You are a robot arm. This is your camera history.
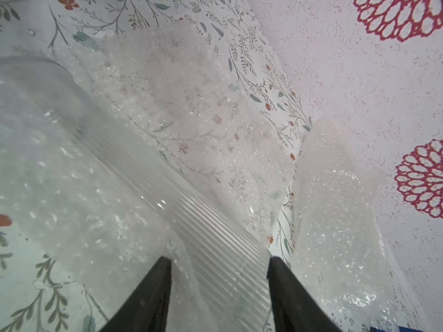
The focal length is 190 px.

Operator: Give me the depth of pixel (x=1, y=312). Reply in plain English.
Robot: 4.4 inches or so.
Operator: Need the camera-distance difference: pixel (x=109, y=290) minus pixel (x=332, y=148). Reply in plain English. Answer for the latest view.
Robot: Around -7.6 inches, I think.
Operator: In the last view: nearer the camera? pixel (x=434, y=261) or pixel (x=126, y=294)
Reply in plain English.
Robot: Pixel (x=126, y=294) is nearer.
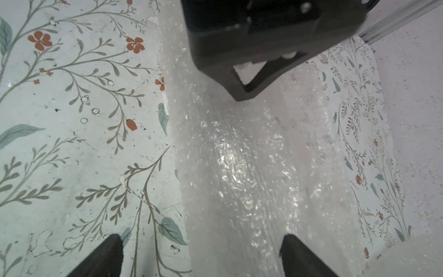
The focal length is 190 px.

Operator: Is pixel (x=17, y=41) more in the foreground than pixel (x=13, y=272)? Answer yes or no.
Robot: No.
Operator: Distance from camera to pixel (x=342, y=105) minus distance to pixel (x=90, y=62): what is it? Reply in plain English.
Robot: Pixel (x=342, y=105) is 9.5 inches farther back.
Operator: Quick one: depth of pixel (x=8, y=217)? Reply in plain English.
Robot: Depth: 4.4 inches.
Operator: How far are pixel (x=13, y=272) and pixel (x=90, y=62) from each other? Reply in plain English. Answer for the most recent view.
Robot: Around 6.1 inches.
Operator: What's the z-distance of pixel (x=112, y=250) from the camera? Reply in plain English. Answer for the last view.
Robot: The camera is 3.2 inches from pixel (x=112, y=250).
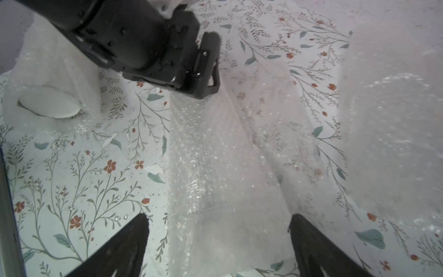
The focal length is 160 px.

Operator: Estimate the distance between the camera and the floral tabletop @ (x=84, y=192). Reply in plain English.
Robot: Close to 9.2 inches.
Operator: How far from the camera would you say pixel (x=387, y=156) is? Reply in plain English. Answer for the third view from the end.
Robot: Maybe 17.4 inches.
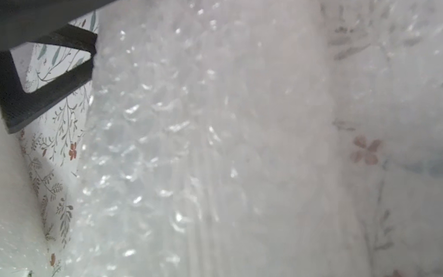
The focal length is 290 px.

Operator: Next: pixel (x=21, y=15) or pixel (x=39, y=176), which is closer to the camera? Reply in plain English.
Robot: That would be pixel (x=21, y=15).
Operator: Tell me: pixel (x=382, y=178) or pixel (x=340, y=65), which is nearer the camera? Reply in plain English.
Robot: It's pixel (x=382, y=178).
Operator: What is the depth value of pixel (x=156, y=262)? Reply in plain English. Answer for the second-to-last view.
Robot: I'd estimate 7.6 inches.
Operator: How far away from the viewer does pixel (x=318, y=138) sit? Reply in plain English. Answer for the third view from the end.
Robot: The depth is 12.9 inches.
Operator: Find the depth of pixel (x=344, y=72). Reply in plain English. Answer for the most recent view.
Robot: 5.3 inches or so.
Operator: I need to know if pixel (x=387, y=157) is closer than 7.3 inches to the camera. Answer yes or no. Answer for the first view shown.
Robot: No.
